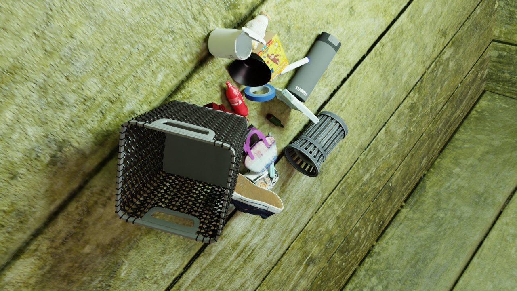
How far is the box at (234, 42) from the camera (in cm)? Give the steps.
Edge pixels: (207, 41), (253, 45)
Real size across the view ≈ 11.7 cm
Apparent size = √((253 − 207)² + (45 − 41)²) = 46 px
Focal length ≈ 370 px
Depth = focal length × real size / apparent size = 370 × 11.7 / 46 = 94.1 cm
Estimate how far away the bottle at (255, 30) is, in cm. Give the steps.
Edge pixels: (252, 19), (265, 45)
Real size across the view ≈ 8.1 cm
Apparent size = √((265 − 252)² + (45 − 19)²) = 29 px
Depth = focal length × real size / apparent size = 370 × 8.1 / 29 = 103.3 cm
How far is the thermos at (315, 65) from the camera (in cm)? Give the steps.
Edge pixels: (332, 35), (294, 95)
Real size across the view ≈ 24.8 cm
Apparent size = √((332 − 294)² + (95 − 35)²) = 71 px
Depth = focal length × real size / apparent size = 370 × 24.8 / 71 = 129.2 cm
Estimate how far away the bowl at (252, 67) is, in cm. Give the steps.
Edge pixels: (227, 69), (270, 69)
Real size across the view ≈ 12.5 cm
Apparent size = 270 − 227 = 43 px
Depth = focal length × real size / apparent size = 370 × 12.5 / 43 = 107.6 cm
